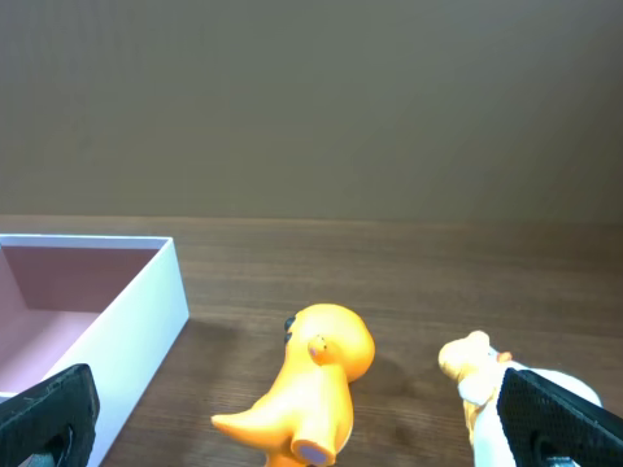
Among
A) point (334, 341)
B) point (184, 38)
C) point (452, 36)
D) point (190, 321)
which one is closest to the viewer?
point (334, 341)

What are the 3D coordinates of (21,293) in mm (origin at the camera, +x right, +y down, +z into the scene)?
(-306, 63, 438)

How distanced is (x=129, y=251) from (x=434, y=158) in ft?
1.338

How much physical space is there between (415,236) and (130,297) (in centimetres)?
38.7

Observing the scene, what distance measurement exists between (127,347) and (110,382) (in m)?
0.029

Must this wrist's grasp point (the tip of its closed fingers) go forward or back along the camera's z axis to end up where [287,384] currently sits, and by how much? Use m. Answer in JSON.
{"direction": "forward", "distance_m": 0.169}

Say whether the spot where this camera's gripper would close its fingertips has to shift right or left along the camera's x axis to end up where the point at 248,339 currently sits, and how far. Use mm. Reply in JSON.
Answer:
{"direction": "left", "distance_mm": 59}

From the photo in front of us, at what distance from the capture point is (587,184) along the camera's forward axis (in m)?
0.570

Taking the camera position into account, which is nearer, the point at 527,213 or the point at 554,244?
the point at 554,244

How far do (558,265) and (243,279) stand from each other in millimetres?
373

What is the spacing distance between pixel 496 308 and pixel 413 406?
165 millimetres

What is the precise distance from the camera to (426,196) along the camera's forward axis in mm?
609

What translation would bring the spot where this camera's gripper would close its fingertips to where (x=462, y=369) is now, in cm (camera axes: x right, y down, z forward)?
(10.8, 6.2, 20.5)

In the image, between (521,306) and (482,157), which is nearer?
(521,306)

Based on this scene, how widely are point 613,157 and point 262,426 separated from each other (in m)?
0.564

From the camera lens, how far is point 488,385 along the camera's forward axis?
0.839 ft

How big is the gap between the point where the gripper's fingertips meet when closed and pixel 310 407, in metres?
0.166

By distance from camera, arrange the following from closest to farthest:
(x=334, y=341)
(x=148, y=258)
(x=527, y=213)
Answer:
(x=334, y=341), (x=148, y=258), (x=527, y=213)

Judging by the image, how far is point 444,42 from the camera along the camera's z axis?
0.516m

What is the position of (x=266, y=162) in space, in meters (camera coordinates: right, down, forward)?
(-0.066, -0.104, 0.620)

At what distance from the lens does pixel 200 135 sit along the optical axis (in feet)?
2.017

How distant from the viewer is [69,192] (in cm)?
68.8

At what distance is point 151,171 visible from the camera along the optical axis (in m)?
0.651

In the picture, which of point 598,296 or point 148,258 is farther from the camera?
point 598,296

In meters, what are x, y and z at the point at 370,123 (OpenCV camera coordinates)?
(0.080, -0.150, 0.574)

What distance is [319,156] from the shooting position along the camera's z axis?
0.604 meters

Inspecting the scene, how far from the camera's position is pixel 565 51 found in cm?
50.2
